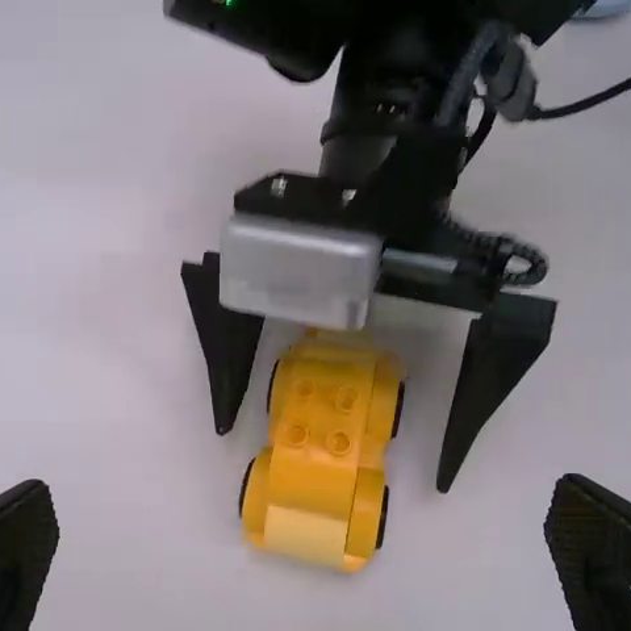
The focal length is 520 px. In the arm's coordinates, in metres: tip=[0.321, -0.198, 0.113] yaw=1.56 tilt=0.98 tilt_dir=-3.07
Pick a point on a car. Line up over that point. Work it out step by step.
Car: pixel (313, 460)
Going straight down, the gripper lands at: (340, 562)
Gap right in the image ≈ -0.008 m
Gap up in the image ≈ 0.035 m
Image right, in the arm's axes = (cos(yaw), sin(yaw)) = (cos(1.56), sin(1.56)) = (0.011, 1.000)
Image up, in the arm's axes = (-sin(yaw), cos(yaw)) = (-1.000, 0.011)
Move = gap right · image right + gap up · image up = -0.008 · (0.011, 1.000) + 0.035 · (-1.000, 0.011) = (-0.035, -0.008) m
Goal = tip + move = (0.321, -0.198) + (-0.035, -0.008) = (0.286, -0.206) m
Length of the move = √((-0.035)² + (-0.008)²) = 0.036 m
Lined up before moving (within 0.02 m)? 0.036 ≥ 0.02, so no
